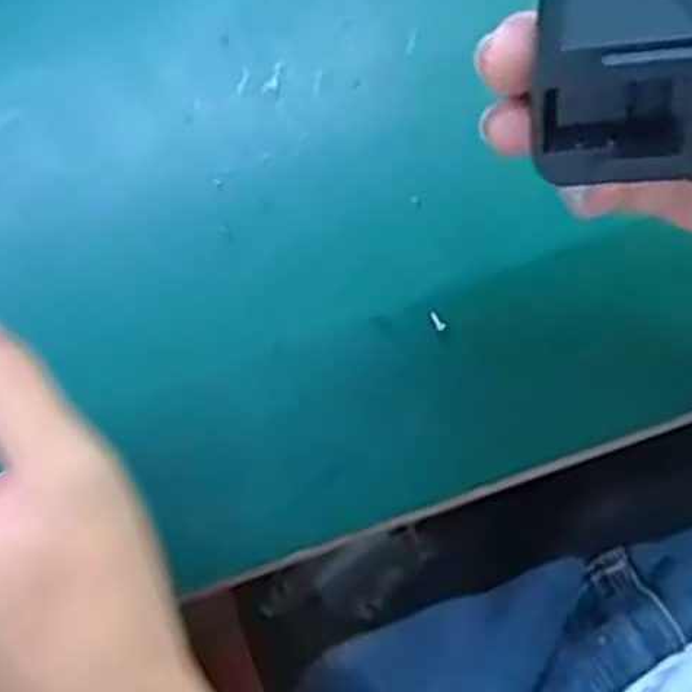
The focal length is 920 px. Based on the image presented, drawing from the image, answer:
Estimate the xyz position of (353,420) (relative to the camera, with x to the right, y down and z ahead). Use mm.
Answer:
(2, 25, 339)

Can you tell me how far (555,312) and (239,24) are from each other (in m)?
0.156

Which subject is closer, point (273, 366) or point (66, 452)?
point (66, 452)

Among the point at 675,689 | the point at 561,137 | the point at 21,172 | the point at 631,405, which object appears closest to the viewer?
the point at 561,137

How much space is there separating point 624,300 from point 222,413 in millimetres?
145

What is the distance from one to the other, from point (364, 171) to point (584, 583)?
231 mm

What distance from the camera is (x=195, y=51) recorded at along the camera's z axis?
331mm

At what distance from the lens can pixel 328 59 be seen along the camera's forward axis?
0.337 m

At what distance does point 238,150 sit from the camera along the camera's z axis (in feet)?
1.085

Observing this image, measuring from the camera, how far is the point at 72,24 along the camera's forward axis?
1.065 ft

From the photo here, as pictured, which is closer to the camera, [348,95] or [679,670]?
[348,95]

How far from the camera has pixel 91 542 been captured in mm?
221

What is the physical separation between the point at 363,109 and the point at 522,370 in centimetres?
11.0

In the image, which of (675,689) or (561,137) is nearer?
(561,137)

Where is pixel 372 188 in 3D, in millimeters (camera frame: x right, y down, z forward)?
(9, -57, 333)

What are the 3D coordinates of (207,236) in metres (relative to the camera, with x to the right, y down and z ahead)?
(-0.049, -0.039, 0.326)

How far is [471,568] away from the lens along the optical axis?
44.5 centimetres

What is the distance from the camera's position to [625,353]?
13.61 inches

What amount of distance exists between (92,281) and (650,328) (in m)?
0.195

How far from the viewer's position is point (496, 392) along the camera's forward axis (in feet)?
1.145

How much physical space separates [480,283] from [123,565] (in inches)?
6.68

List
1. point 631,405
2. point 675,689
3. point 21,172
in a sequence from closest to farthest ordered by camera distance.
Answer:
point 21,172
point 631,405
point 675,689

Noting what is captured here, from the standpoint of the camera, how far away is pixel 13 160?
318 mm
